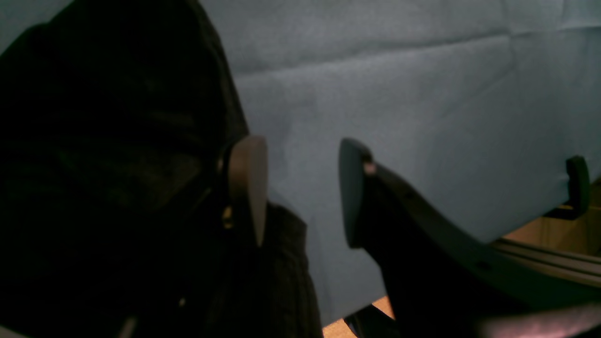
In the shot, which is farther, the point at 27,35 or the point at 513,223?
the point at 513,223

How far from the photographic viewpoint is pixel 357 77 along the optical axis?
0.179 m

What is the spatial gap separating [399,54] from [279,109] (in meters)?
0.104

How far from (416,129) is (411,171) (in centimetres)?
3.2

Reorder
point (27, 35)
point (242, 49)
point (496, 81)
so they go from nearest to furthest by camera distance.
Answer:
point (27, 35)
point (242, 49)
point (496, 81)

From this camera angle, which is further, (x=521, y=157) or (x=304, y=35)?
(x=521, y=157)

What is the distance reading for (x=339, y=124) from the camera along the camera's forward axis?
0.174m

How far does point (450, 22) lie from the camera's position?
0.207 meters

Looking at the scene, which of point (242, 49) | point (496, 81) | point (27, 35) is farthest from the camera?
point (496, 81)

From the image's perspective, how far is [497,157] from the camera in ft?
0.723

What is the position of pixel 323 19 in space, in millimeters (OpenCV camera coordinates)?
(15, -100, 172)

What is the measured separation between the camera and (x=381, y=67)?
18.6 cm

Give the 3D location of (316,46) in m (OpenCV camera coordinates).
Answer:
(0.010, -0.081, 0.170)

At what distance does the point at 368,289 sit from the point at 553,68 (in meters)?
0.278

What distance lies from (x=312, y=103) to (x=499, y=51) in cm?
18.6

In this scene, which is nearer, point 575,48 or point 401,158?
point 401,158

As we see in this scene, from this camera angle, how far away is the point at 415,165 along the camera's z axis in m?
0.194

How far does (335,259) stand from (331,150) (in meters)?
0.073

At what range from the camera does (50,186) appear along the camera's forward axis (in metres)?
0.101

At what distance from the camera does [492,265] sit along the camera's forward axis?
0.166ft

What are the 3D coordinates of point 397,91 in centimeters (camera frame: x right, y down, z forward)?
(7.2, -5.8, 19.0)

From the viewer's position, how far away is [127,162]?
0.108m

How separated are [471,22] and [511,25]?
0.162ft
